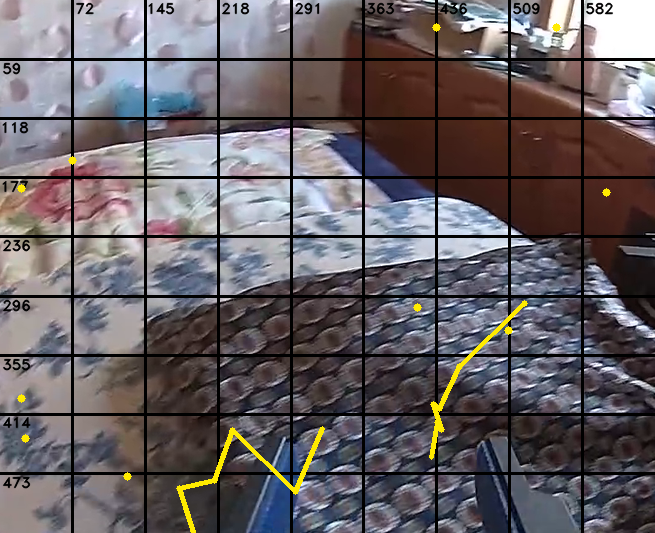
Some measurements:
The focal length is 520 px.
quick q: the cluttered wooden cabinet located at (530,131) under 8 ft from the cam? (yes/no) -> Yes
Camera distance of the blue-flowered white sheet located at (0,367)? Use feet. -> Maybe 1.0 ft.
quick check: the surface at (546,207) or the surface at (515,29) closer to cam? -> The surface at (546,207) is closer to the camera.
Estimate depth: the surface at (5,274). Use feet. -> It's about 2.7 ft away.
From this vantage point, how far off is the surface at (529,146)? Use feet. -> Maybe 4.9 ft.
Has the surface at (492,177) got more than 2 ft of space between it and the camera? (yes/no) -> Yes
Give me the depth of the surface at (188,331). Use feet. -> I'd say 1.0 ft.
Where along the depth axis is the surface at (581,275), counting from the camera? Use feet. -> Close to 1.3 ft.
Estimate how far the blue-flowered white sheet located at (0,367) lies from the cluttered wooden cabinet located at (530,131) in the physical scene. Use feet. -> Around 5.0 ft, point to point.
